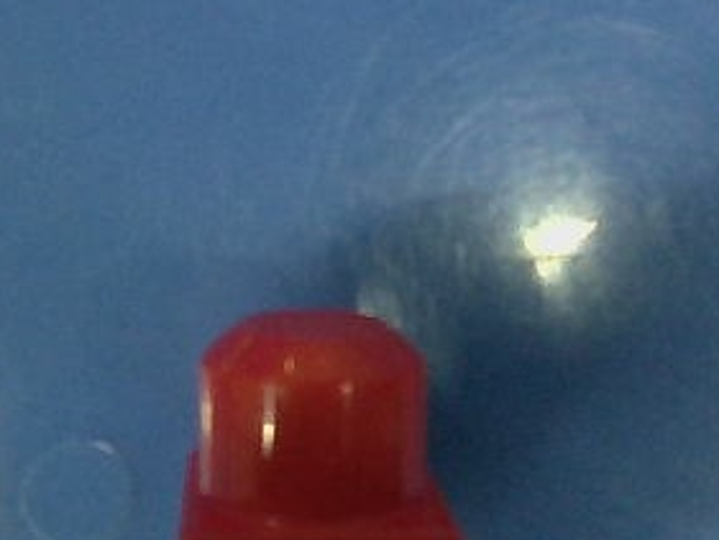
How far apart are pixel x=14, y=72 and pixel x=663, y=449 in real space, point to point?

4 inches

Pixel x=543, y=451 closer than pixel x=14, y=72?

No

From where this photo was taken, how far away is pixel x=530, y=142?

7 inches

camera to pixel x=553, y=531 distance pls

7 inches

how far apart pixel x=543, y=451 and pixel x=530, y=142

2 inches

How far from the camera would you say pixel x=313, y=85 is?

6 inches

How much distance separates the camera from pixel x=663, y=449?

7 inches

